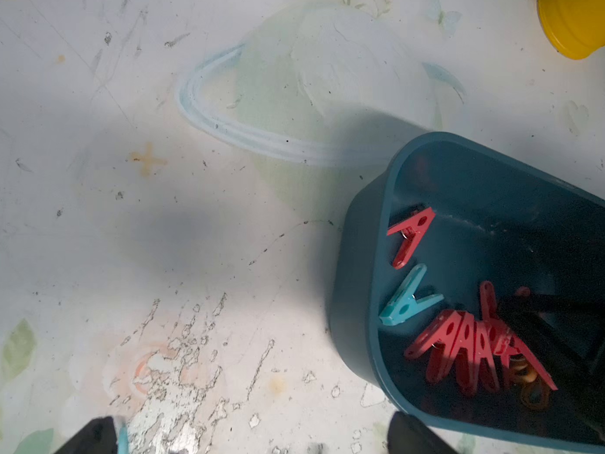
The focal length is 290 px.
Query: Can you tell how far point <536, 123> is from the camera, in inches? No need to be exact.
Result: 14 inches.
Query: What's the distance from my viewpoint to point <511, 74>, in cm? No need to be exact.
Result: 36 centimetres.
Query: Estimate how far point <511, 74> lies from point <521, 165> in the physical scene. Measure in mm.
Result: 183 millimetres.
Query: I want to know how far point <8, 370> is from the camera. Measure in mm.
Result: 134 millimetres.
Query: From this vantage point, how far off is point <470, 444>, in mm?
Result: 254 millimetres.
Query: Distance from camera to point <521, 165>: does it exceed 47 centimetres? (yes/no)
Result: No.
